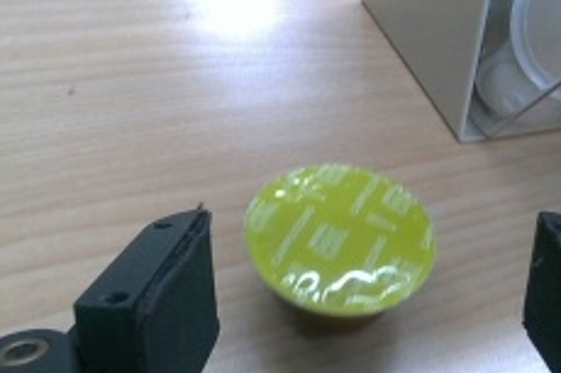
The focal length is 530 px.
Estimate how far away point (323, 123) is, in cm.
22.8
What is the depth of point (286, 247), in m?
0.140
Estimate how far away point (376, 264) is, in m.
0.140
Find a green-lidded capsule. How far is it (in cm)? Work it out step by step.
Location: (340, 240)
Opposite edges: (245, 240), (432, 240)
Span in pixels = 432 - 245 = 187 px
Physical span ~ 5.1 cm
Distance from the camera = focal length * physical span / span in pixels = 530 * 5.1 / 187 = 14.5 cm
